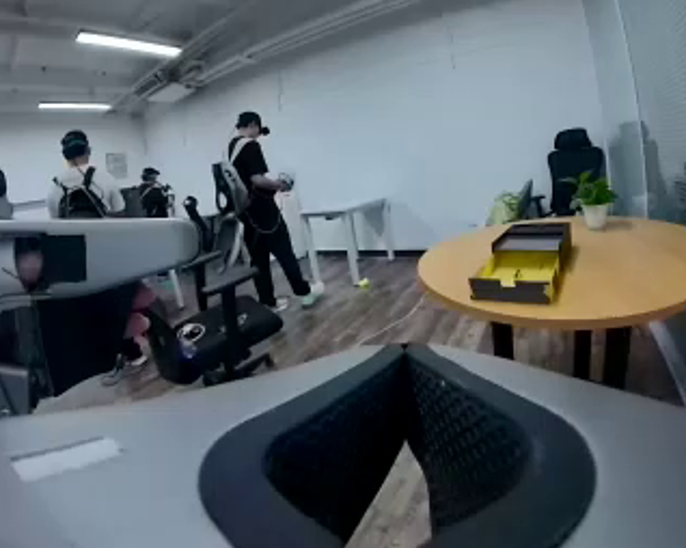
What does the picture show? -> A wide-angle view of a white-walled room with several people wearing headgear and backpacks, office chairs, and tables, with dark gripper fingers in the foreground.
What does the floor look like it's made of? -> Wood or wood-look planks
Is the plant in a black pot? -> No, the plant is in a white pot.
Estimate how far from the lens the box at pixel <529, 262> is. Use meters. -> 0.85
